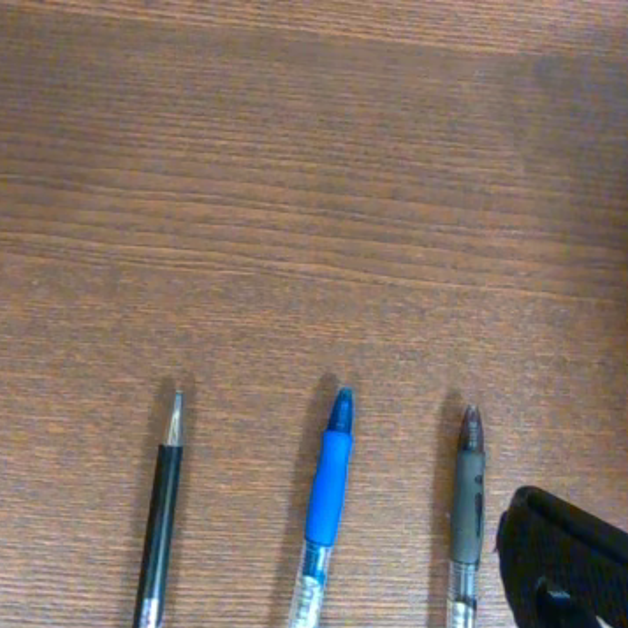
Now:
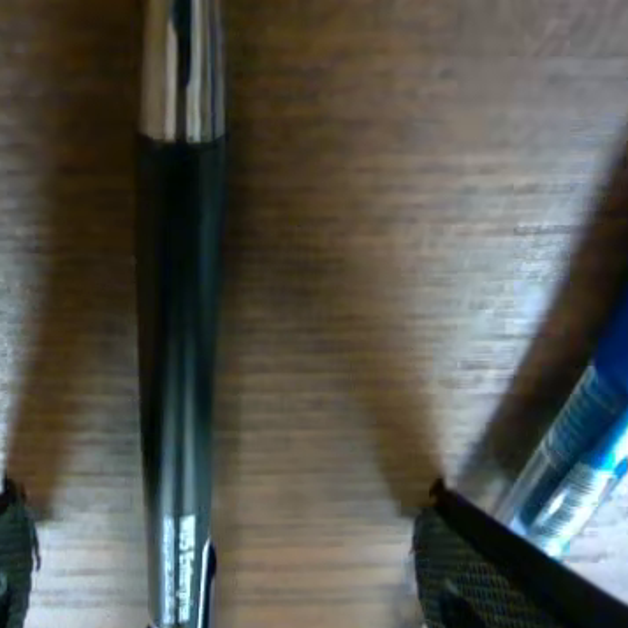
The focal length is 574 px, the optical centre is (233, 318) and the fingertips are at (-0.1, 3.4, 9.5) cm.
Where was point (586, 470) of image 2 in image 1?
[309, 580]
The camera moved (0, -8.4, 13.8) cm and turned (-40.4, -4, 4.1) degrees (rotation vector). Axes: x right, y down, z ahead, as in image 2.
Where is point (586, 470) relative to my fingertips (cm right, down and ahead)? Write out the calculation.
Match in image 1: (309, 580)
Lens distortion: small
Corrected for the turn = (309, 580) rotated by (40.4, 4, -4.1) degrees = (350, 148)
Disparity in y = 148 - 470 = -322 px
Pixels from centre = 148 - 318 = -170 px
Depth = (focal length * move down - pixels from centre * move ahead) / disparity = (574 * (-8.4) - (-170) * 13.8) / (-322) = (-4821.6 - (-2346)) / (-322) = -2475.6 / (-322) = 7.7 cm
Right of the camera = (x - centre x) * depth / focal length = (586 - 233) * 7.7 / 574 = 4.7 cm
Down from the camera = (y - centre y) * depth / focal length = (470 - 318) * 7.7 / 574 = 2.0 cm
Offset = (right, down, depth) - fingertips = (4.7, 2.0, 7.7) - (-0.1, 3.4, 9.5) = (4.8, -1.4, -1.8) cm
Is that point where the fingertips would close? no
